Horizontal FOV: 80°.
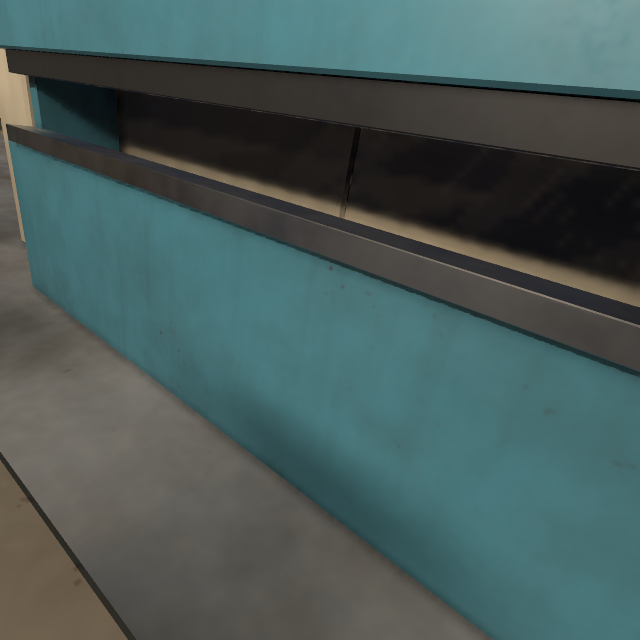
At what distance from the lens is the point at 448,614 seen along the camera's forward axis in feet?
3.601

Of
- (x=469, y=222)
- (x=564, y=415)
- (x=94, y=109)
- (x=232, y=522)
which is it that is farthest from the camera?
(x=94, y=109)

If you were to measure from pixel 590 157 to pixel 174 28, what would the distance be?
1.201 metres

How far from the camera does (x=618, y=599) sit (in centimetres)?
83.1

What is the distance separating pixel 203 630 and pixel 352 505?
52.1 cm

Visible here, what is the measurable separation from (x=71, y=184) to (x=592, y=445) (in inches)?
86.75

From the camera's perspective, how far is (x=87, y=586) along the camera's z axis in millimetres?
245

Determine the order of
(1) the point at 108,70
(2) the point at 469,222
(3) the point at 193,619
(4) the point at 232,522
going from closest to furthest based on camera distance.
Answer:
1. (3) the point at 193,619
2. (4) the point at 232,522
3. (2) the point at 469,222
4. (1) the point at 108,70

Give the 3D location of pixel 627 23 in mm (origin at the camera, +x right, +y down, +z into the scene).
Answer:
(481, -464, 598)

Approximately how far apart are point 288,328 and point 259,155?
1.010m

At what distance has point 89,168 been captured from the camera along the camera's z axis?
5.288ft

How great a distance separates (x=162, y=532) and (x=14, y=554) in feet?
3.554

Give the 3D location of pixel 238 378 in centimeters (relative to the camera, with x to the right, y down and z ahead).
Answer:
(-30.5, 21.9, 143.0)

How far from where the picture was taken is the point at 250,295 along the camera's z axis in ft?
4.174

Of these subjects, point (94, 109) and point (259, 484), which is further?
point (94, 109)

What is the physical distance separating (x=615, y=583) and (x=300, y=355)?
3.019ft

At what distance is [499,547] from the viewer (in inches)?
38.16

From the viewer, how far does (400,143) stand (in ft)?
4.581

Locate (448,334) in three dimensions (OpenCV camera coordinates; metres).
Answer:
(0.304, 0.034, 0.902)

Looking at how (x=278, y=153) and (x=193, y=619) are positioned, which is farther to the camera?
(x=278, y=153)

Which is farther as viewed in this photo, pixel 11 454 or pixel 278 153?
pixel 278 153

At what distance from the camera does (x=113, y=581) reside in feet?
3.392

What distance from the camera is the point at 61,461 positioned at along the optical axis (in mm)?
1342
